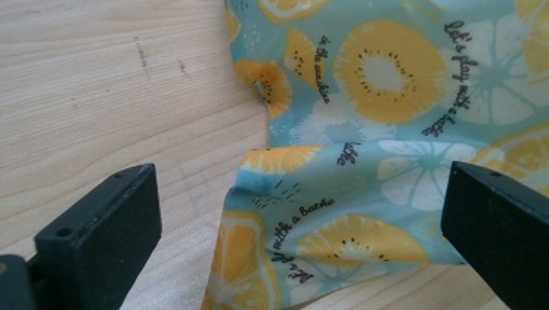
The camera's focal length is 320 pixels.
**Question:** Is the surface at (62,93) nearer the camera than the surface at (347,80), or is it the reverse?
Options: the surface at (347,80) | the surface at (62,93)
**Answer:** the surface at (347,80)

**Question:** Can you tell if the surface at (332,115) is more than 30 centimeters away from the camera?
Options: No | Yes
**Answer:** No

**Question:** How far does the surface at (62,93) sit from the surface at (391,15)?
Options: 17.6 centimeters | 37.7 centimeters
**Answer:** 17.6 centimeters

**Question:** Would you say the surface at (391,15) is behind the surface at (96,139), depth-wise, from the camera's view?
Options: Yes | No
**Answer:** No

